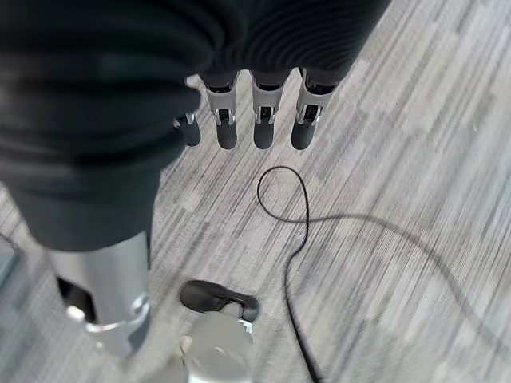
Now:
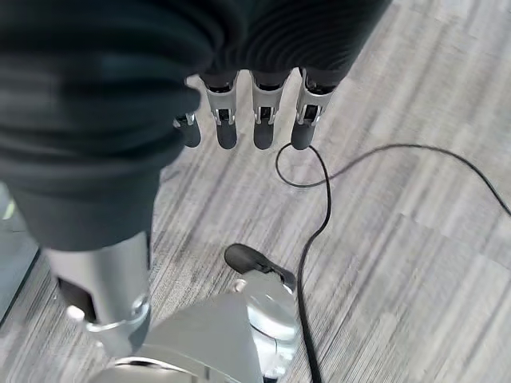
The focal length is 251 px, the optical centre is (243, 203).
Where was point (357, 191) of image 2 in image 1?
[323, 291]
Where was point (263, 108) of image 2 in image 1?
on the gripper
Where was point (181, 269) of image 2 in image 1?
[132, 374]
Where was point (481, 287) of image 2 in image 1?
out of view
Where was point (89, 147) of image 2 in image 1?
on the gripper
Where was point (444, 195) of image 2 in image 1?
[407, 298]
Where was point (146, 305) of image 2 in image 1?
on the gripper
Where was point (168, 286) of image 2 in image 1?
out of view
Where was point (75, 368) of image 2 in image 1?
out of view
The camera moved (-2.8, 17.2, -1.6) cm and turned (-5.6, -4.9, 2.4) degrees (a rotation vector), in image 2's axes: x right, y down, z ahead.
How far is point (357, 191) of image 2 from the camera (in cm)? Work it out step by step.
Match in image 1: (323, 291)
Lens distortion: small
Without the rotation = (323, 291) rotated by (5.6, 4.9, -2.4) degrees = (348, 263)
Shift in y = 263 - 191 = 72 px
Pixels from centre = 263 - 203 = 60 px
Depth = (focal length * move down - pixels from centre * move ahead) / shift = (251 * 17.2 - 60 * (-1.6)) / 72 = (4317.2 - (-96)) / 72 = 4413.2 / 72 = 61.3 cm
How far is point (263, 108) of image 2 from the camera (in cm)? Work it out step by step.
Match in image 1: it moves with the camera, so can't triangulate
Depth by eye ≈ 15.0 cm
